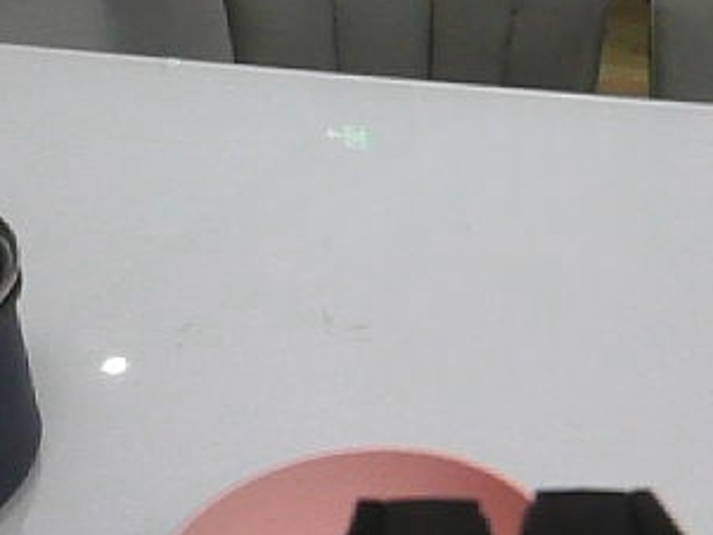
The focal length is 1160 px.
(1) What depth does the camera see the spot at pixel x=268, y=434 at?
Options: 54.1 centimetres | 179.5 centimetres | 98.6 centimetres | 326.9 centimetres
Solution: 54.1 centimetres
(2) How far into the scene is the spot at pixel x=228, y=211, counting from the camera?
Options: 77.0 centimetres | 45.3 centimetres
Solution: 77.0 centimetres
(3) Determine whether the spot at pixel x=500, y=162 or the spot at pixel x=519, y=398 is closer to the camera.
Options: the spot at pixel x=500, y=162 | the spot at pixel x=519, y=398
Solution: the spot at pixel x=519, y=398
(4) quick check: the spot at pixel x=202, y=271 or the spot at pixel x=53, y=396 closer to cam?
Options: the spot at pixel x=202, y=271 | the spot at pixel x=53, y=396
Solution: the spot at pixel x=53, y=396
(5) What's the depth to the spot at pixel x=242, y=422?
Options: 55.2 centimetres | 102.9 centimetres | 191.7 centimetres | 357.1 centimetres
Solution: 55.2 centimetres
